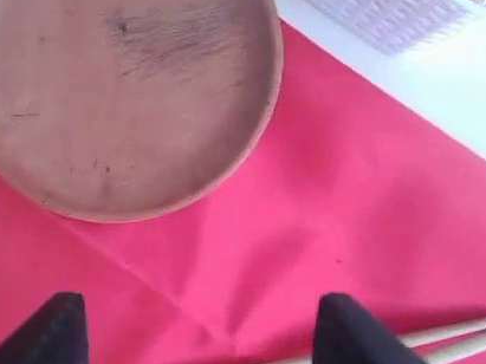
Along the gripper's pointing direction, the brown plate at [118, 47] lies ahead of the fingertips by 18.2 centimetres.
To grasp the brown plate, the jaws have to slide left.
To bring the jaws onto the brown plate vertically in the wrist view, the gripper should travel 3.3 centimetres up.
